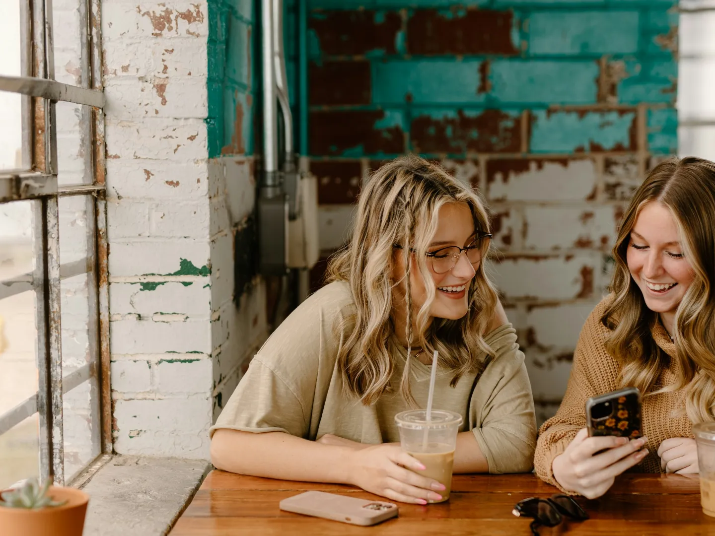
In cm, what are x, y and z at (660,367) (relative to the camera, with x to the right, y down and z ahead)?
(59, 19, 172)

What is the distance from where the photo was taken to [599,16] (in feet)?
8.48

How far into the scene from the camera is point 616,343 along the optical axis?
68.4 inches

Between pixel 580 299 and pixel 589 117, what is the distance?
1.80 feet

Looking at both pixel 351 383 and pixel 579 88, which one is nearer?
pixel 351 383

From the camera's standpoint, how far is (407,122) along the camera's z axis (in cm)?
267

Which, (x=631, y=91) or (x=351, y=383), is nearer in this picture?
(x=351, y=383)

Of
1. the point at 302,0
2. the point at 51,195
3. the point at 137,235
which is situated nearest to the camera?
the point at 51,195

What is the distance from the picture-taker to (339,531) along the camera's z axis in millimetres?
1253

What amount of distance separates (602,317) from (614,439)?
0.50m

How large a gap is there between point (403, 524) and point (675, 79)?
6.01ft

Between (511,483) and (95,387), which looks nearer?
(511,483)

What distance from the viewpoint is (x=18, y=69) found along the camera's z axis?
147 centimetres

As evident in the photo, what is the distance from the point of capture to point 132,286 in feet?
5.92

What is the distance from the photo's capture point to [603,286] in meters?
2.67

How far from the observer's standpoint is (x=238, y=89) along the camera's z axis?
2.05 metres

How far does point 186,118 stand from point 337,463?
754mm

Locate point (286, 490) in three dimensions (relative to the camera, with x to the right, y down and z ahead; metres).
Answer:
(-0.11, 0.36, 1.44)

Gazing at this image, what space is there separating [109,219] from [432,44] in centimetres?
124

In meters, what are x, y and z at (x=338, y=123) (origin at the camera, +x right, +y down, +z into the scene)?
(-0.06, -0.44, 2.68)

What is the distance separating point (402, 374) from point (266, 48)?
3.18ft

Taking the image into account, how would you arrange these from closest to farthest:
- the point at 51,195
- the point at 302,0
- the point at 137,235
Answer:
the point at 51,195 → the point at 137,235 → the point at 302,0

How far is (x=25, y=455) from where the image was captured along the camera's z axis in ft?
4.86
